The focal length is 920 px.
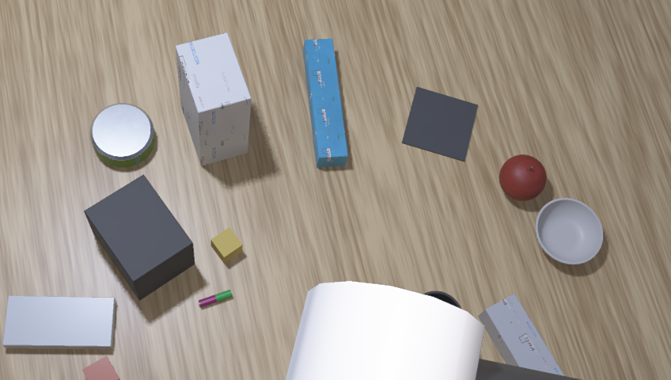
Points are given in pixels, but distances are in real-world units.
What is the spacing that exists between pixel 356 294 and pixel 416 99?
894mm

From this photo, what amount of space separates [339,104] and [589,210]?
38.0 centimetres

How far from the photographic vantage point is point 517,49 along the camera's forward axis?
1.402 metres

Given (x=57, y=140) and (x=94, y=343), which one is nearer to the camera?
(x=94, y=343)

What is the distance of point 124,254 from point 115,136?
0.195m

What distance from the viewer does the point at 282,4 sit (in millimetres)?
1381

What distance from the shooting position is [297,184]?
1.281 meters

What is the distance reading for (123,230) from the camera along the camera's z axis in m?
1.130

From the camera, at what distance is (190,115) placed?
121.5 cm

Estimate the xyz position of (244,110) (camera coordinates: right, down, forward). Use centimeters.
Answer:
(-11.4, -10.0, 115.5)

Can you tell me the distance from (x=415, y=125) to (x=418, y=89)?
2.30 inches

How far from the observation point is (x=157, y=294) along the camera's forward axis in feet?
3.949

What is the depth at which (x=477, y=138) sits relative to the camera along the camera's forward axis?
1340 mm

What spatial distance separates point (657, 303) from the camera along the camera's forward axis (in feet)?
4.206

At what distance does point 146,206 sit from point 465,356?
2.400 ft

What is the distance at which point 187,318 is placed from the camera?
3.928 ft

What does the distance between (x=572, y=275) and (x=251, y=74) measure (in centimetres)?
53.9

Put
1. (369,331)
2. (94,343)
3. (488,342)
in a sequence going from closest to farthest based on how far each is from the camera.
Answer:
(369,331), (94,343), (488,342)

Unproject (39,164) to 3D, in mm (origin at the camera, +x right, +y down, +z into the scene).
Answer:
(-403, -35, 1248)

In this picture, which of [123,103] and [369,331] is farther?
[123,103]

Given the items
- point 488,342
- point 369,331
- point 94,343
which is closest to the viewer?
point 369,331

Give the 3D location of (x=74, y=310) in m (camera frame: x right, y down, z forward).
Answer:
(-0.331, 0.153, 1.164)

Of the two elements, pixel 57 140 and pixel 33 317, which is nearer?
pixel 33 317
